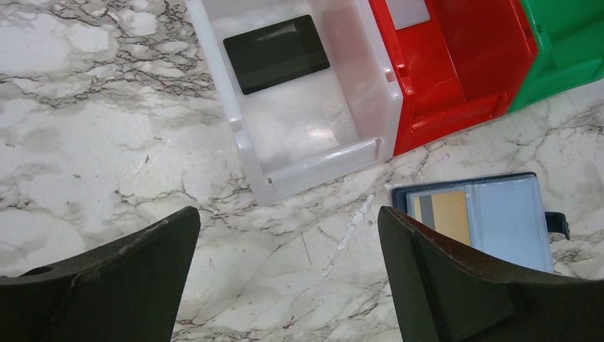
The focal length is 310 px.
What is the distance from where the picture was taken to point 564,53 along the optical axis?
0.287 m

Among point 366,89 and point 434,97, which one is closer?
point 366,89

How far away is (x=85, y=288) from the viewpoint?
2.74 inches

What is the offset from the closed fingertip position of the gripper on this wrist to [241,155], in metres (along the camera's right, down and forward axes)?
(-0.034, -0.031, 0.051)

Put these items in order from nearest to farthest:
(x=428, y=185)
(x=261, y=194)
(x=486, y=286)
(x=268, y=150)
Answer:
(x=486, y=286) → (x=261, y=194) → (x=268, y=150) → (x=428, y=185)

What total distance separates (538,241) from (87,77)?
17.07 inches

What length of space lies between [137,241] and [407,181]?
0.826ft

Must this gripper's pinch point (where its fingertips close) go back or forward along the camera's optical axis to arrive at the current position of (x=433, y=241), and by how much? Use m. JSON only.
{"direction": "back", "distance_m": 0.051}

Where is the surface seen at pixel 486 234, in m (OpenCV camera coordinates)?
(0.175, 0.057, 0.295)

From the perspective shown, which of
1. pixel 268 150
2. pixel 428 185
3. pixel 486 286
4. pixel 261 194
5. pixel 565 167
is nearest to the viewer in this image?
pixel 486 286

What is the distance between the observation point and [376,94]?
23.1cm

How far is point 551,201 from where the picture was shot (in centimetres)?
32.4

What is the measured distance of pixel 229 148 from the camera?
0.888ft

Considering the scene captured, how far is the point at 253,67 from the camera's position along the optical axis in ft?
0.897

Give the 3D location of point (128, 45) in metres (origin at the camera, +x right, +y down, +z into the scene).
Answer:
(-0.151, -0.110, 0.261)

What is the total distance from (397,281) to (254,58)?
0.227 m

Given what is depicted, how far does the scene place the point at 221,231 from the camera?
0.874ft

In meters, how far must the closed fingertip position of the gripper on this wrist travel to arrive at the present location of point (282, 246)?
0.134

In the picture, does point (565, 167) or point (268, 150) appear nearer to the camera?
point (268, 150)

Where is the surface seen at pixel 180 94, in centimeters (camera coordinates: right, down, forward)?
(-10.8, -6.9, 26.6)

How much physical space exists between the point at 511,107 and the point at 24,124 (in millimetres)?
413

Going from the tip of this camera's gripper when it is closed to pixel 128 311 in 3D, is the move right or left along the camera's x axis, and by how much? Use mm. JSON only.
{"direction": "left", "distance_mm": 43}

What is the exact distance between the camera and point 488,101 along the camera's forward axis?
0.264 metres

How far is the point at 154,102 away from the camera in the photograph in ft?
0.860

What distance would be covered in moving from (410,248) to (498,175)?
26.3 cm

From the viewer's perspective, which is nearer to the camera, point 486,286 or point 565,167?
point 486,286

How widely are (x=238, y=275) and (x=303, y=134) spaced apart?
0.448 ft
